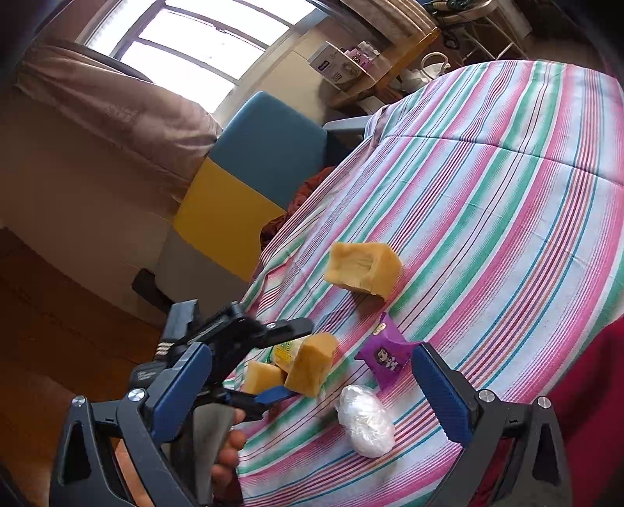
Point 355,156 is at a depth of 50.4 centimeters.
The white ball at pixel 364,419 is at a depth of 16.7 centimeters.
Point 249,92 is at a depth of 95.7 centimeters.
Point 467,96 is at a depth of 26.1 centimeters.
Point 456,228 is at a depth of 21.7 centimeters.
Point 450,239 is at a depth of 21.8 centimeters.
